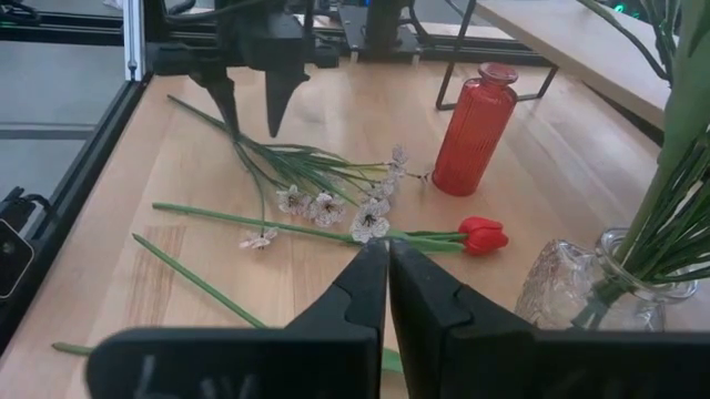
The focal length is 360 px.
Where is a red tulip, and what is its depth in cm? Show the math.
Pixel: (486, 238)
Edges: (462, 240), (502, 227)
Apparent size = √((502 - 462)² + (240 - 227)²) = 42 px
Real size ≈ 3.9 cm
Depth = focal length · real size / apparent size = 360 · 3.9 / 42 = 33.4 cm
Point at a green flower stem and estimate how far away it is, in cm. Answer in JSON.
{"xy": [159, 205], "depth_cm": 33.3}
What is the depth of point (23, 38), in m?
0.518
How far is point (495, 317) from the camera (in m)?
0.062
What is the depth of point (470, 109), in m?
0.331
